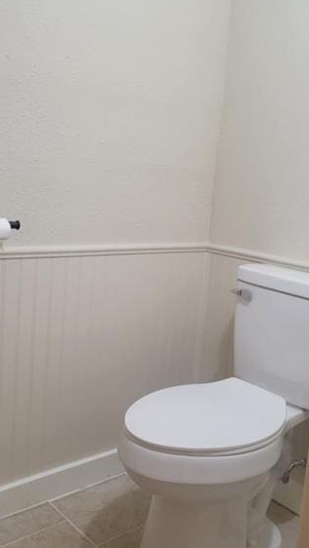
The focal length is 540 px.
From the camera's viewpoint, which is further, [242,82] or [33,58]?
[242,82]

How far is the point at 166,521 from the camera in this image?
4.75 ft

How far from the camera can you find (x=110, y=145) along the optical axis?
1749mm

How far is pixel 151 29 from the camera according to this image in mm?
1772

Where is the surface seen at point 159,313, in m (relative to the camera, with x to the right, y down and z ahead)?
(0.02, 0.15, 2.02)

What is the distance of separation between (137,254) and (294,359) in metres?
0.64

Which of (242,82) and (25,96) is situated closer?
(25,96)

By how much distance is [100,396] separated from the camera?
1902 mm

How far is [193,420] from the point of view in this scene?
1432 mm

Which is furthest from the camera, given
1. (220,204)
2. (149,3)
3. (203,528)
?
(220,204)

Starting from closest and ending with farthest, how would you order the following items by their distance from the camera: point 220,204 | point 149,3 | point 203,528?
point 203,528 → point 149,3 → point 220,204

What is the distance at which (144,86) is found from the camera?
180 cm

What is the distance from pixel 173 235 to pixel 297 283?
55 centimetres

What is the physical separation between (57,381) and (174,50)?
118cm

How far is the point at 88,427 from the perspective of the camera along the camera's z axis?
189 centimetres

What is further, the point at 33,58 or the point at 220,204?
the point at 220,204

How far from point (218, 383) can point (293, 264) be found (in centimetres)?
46

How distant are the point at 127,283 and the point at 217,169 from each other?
576 millimetres

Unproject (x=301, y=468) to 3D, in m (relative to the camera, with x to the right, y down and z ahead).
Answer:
(0.49, 0.64, 1.81)

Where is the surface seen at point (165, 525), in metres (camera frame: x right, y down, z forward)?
(0.03, 0.67, 1.45)

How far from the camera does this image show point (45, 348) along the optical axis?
1707 mm

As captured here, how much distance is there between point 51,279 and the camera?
5.49 ft

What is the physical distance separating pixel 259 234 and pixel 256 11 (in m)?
0.77
